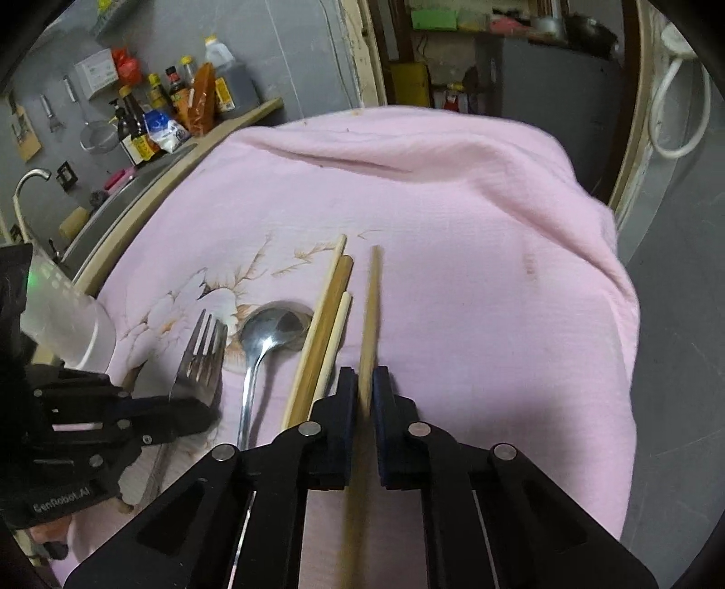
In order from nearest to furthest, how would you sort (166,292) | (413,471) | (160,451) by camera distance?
(413,471), (160,451), (166,292)

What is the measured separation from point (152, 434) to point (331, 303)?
0.12 metres

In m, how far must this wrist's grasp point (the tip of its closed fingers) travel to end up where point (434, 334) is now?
0.04

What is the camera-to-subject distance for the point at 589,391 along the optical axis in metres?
0.09

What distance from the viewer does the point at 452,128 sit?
0.681ft

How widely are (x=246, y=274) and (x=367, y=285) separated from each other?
0.277 ft

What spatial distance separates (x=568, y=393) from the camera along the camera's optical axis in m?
0.09

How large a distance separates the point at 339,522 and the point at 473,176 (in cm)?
21.6

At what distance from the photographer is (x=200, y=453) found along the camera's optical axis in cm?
11.5

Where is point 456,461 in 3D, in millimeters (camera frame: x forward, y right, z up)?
(63, 26, -43)

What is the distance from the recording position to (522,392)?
3.93 inches

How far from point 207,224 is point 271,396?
18.4 cm

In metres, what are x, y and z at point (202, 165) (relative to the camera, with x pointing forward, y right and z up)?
(0.328, -0.233, 0.203)

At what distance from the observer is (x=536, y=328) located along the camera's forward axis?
113 millimetres

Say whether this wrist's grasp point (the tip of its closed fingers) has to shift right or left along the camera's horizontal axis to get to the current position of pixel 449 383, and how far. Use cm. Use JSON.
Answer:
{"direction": "right", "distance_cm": 3.7}

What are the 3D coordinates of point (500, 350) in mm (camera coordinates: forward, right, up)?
(113, 64, -22)

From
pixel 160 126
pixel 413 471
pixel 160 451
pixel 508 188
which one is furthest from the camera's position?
pixel 160 126

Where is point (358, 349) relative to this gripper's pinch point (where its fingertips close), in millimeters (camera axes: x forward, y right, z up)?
(3, -2, 14)

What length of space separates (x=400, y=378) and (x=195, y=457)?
0.383ft

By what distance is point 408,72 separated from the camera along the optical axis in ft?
3.60

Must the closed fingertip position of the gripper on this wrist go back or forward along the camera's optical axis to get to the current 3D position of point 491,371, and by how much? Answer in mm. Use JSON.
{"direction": "back", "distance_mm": 20}

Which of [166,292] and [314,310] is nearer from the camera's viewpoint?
[314,310]

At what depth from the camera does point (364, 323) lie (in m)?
0.14

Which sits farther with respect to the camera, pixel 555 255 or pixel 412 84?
pixel 412 84

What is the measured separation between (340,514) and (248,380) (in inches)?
3.09

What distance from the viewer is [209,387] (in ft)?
0.44

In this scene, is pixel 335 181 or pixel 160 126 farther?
pixel 160 126
